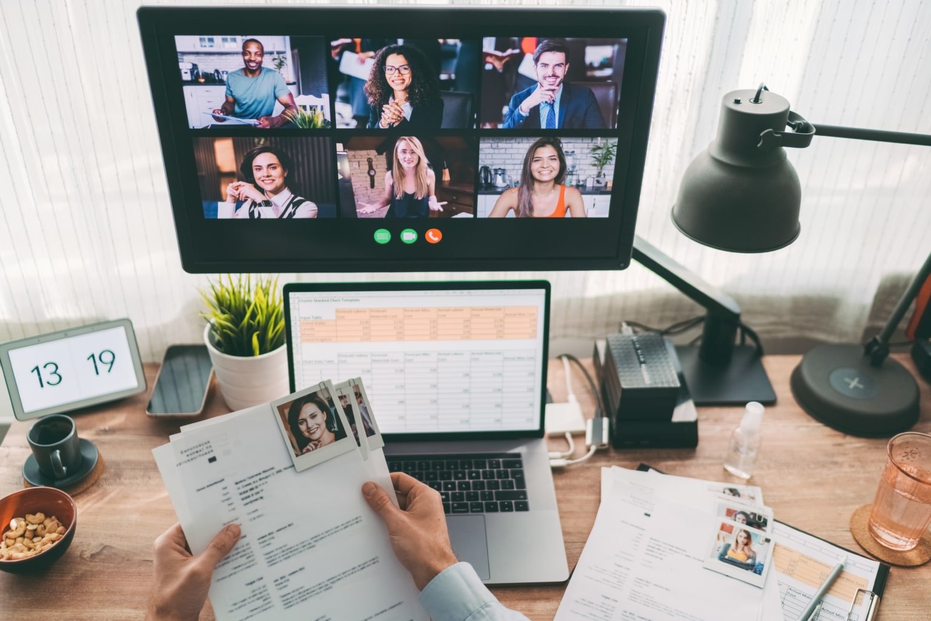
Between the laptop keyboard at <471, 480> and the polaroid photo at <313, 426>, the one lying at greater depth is the laptop keyboard.
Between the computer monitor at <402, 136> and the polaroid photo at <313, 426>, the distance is 0.30 m.
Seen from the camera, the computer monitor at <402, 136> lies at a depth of 1.15 m.
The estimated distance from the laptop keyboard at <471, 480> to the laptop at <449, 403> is 0.09 m.
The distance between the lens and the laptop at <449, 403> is 1.35 m.
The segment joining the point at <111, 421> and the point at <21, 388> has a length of 0.11 m.
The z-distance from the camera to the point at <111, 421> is 1.41 m.
